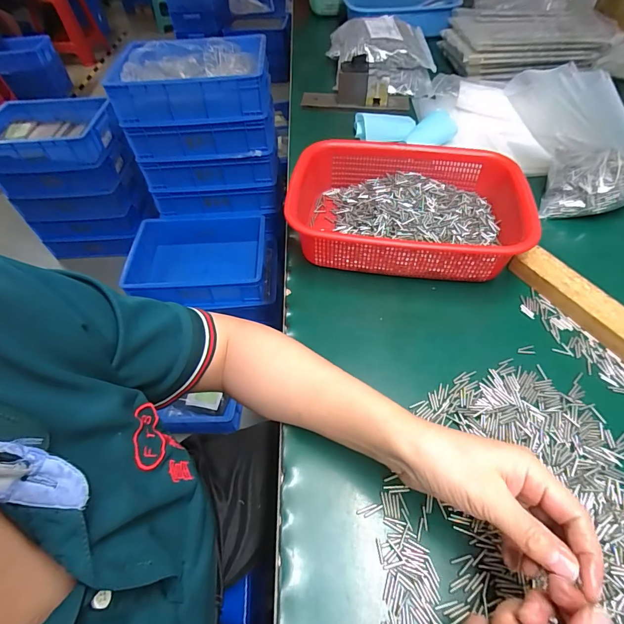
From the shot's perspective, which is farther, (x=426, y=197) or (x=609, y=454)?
(x=426, y=197)

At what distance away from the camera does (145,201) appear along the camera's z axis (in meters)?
1.469

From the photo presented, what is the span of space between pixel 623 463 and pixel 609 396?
0.067 m

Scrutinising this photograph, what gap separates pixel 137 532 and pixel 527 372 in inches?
14.57

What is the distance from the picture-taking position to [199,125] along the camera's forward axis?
1016mm

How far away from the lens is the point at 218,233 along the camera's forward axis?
50.37 inches

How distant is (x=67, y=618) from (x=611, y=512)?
37.5cm

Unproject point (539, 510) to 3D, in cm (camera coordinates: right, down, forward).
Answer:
(14.5, 12.6, 23.9)

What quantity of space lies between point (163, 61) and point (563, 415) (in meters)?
1.266

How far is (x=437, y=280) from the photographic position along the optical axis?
46.4 cm

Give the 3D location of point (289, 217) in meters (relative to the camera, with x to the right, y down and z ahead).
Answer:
(-0.026, -0.107, 0.426)

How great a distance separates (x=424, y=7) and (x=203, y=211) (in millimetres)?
824

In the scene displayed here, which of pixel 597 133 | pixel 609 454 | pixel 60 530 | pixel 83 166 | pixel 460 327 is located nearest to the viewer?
pixel 60 530

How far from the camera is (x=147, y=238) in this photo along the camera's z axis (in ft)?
4.142

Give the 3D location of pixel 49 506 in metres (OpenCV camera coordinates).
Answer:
(-0.124, 0.092, 0.178)

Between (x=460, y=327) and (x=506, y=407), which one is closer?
(x=506, y=407)

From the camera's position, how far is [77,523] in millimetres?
182

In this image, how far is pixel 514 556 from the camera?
0.247m

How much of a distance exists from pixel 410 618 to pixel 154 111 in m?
1.150

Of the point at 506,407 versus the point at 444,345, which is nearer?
the point at 506,407

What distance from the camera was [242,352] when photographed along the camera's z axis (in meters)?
0.344

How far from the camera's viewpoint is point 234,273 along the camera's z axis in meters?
1.332

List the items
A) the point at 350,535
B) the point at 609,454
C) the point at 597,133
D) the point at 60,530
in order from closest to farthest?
the point at 60,530 < the point at 350,535 < the point at 609,454 < the point at 597,133
